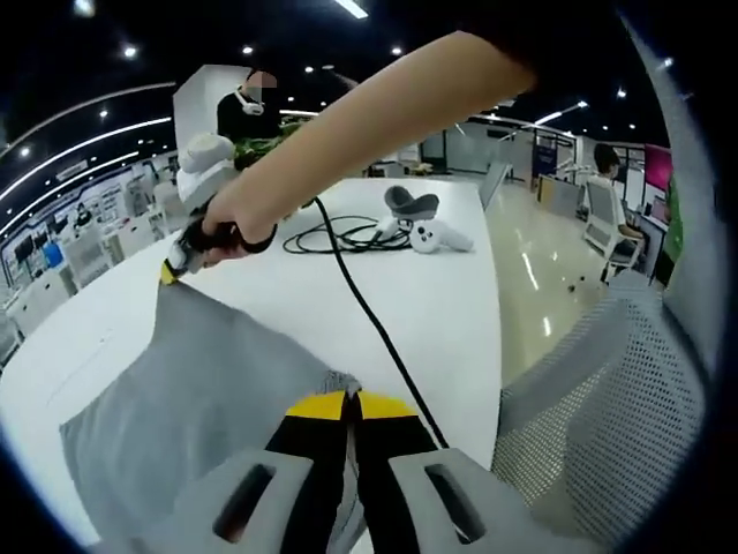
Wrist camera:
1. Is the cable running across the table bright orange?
No, it's black.
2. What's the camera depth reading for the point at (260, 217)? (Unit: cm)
Estimated at 18.5 centimeters.
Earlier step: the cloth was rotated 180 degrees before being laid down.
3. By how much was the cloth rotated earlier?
180 degrees.
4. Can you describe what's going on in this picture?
In an office, a gripper with yellow tips is at a white table with a piece of cloth on it, while an arm reaches across holding another device at the cloth's corner.
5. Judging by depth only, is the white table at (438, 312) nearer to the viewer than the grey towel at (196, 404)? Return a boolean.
False
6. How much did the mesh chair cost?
Can't tell from the photo.
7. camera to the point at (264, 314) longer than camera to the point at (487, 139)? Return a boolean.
False
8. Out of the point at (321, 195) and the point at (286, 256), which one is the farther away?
My answer is the point at (321, 195).
